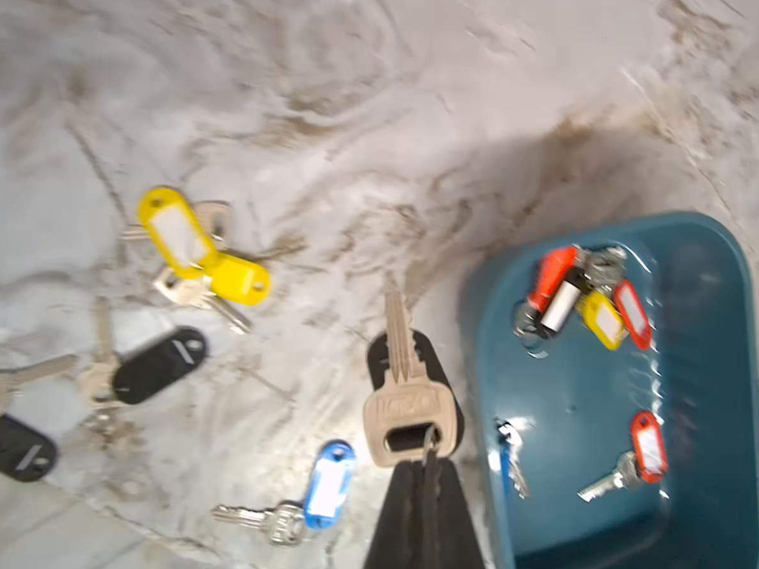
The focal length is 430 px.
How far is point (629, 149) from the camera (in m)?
0.28
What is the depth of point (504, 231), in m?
0.27
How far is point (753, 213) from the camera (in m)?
0.31
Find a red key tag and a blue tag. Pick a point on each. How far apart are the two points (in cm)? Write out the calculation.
Red key tag: at (626, 299), depth ~ 28.3 cm
Blue tag: at (334, 464), depth ~ 25.1 cm
Difference across the image ~ 20.5 cm
Depth difference = 28.3 - 25.1 = 3.2 cm
Straight-line distance = sqrt(difference across the image**2 + depth difference**2) = sqrt(20.5**2 + 3.2**2) = 20.7 cm
